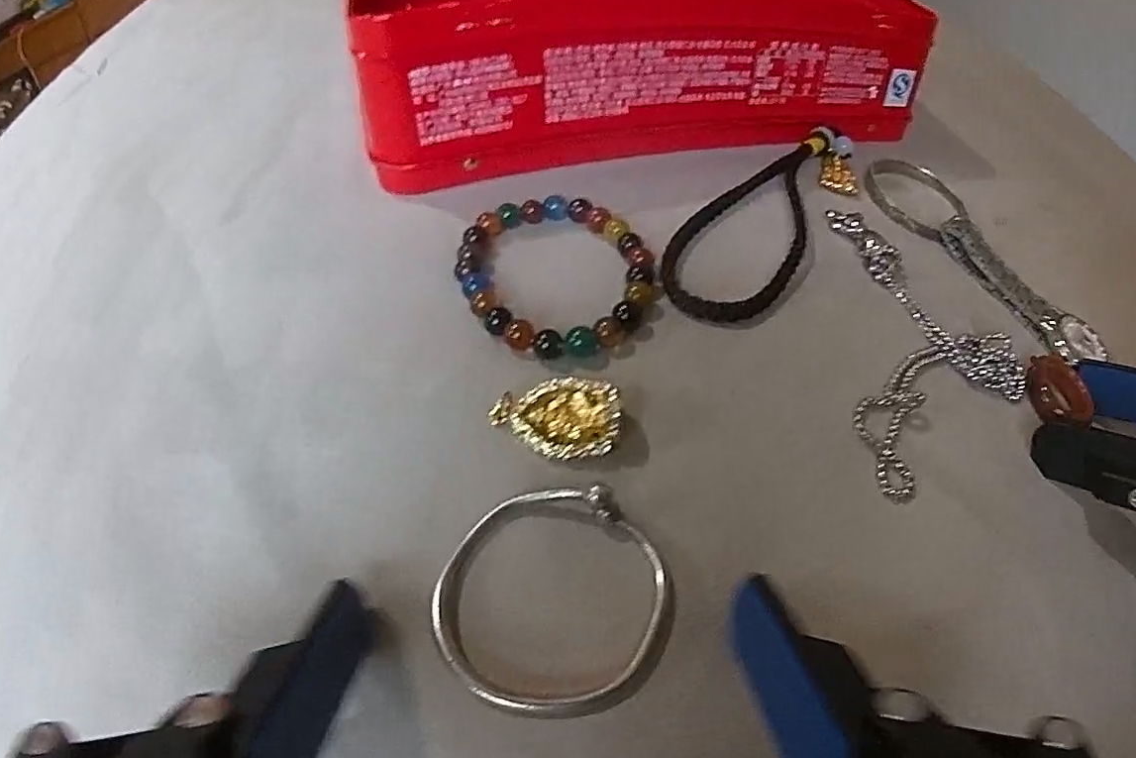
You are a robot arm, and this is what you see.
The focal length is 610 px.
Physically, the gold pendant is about 3.1 cm in length.
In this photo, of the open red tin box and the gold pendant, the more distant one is the open red tin box.
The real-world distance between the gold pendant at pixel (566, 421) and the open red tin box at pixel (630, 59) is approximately 13.1 cm.
